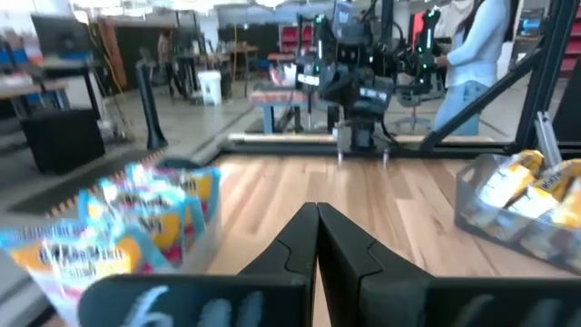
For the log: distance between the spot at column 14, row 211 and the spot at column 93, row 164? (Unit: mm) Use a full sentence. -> Going straight from the spot at column 14, row 211 to the spot at column 93, row 164 covers 937 mm.
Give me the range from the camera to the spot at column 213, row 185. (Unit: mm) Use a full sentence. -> The distance from the camera to the spot at column 213, row 185 is 399 mm.
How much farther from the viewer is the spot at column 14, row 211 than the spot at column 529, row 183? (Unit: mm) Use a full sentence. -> The additional distance from the camera to the spot at column 14, row 211, beyond the spot at column 529, row 183, is 1915 mm.
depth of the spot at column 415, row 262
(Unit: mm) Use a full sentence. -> The z-distance from the camera to the spot at column 415, row 262 is 377 mm.
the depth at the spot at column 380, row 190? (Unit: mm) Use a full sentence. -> The spot at column 380, row 190 sits 569 mm from the camera.
